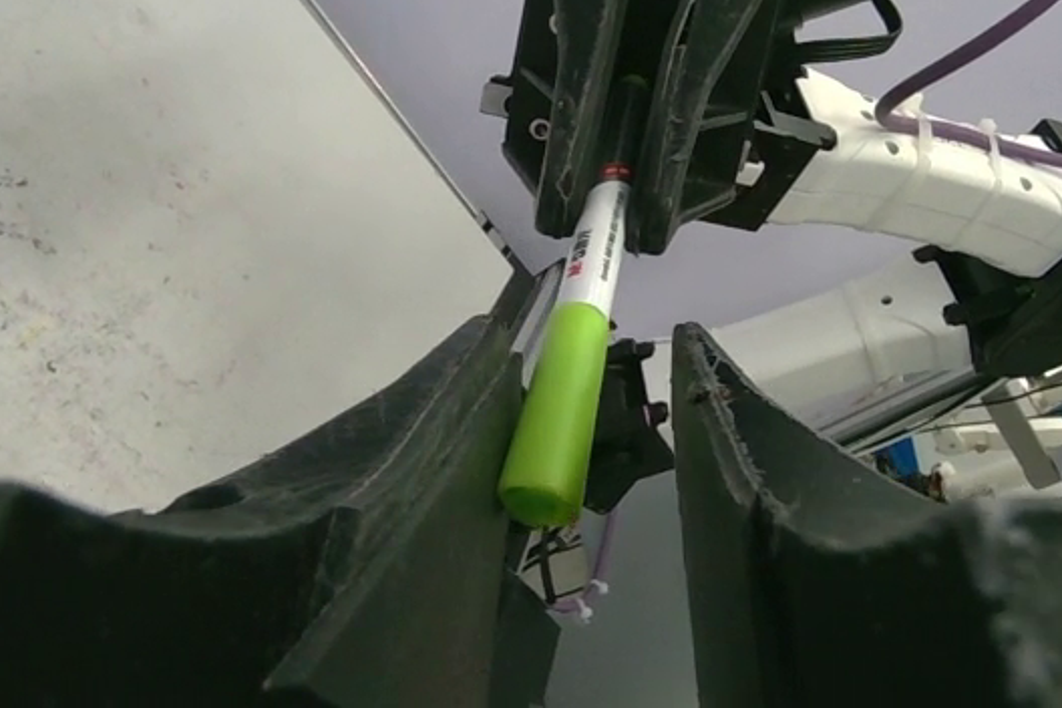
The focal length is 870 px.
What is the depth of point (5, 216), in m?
0.41
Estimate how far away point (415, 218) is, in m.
0.71
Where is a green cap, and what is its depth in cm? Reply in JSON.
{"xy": [556, 407], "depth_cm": 12.6}
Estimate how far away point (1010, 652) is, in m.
0.03
